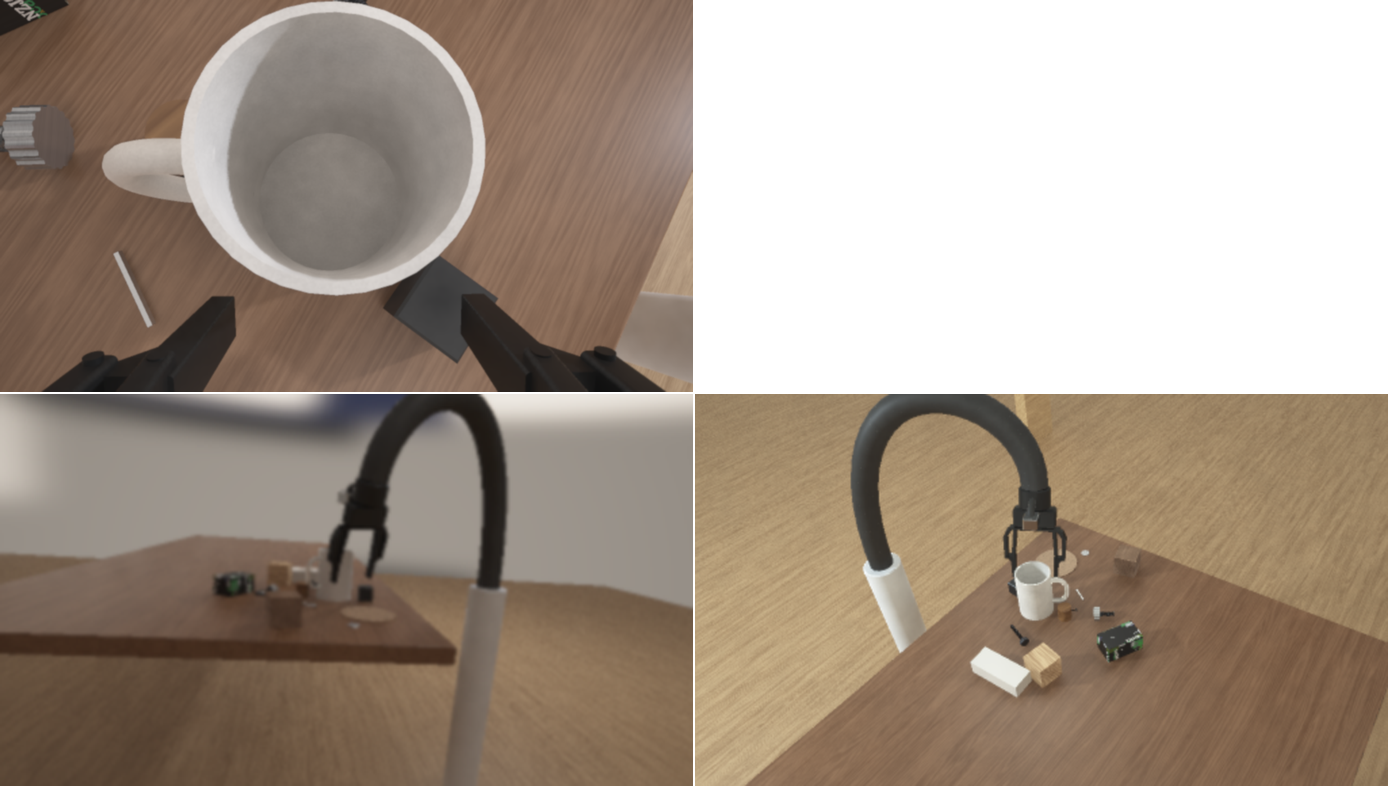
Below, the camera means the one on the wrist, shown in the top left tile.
- measured fingertip distance to the cube at pixel column 434, row 305: 3.9 centimetres
- lateral correction for the driver bit at pixel column 134, row 288: left
- vertical aim offset for the mug at pixel column 322, row 149, gripper frame: up by 6.0 centimetres
- the mug at pixel column 322, row 149 lateral displacement from the gripper axis: left by 1.2 centimetres
- gripper-frame vertical shift to the bolt at pixel column 37, row 138: up by 6.4 centimetres
- lateral correction for the bolt at pixel column 37, row 138: left
